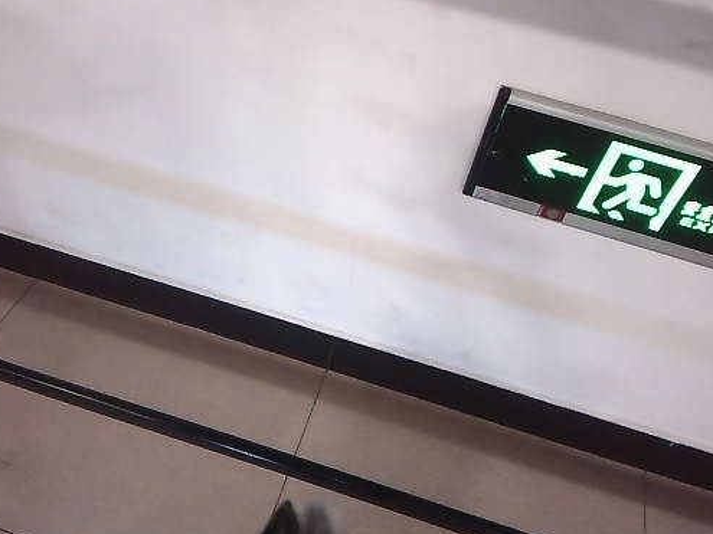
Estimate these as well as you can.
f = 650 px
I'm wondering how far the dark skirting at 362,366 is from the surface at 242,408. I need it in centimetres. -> That's roughly 23.0 centimetres.
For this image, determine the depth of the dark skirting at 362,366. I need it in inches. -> Close to 48.0 inches.
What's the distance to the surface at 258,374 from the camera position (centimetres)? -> Close to 123.2 centimetres.
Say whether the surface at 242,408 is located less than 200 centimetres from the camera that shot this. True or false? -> true
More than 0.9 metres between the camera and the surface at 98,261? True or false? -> true
